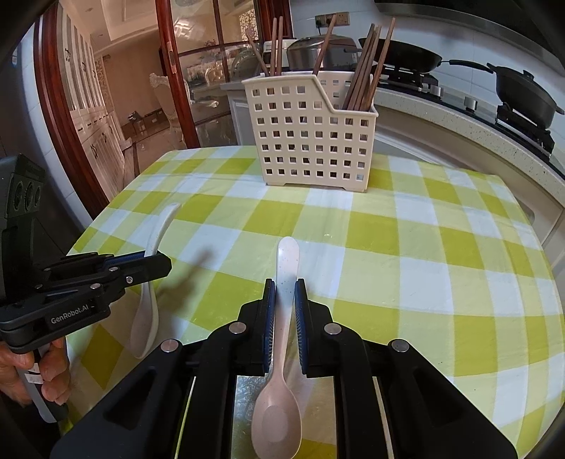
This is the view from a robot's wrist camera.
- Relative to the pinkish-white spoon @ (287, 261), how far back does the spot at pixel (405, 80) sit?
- Close to 14.1 inches.
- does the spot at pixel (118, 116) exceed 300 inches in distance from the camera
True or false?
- False.
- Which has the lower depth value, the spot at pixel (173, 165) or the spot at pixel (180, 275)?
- The spot at pixel (180, 275) is nearer.
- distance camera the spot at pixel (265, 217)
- I'd say 10.1 inches.
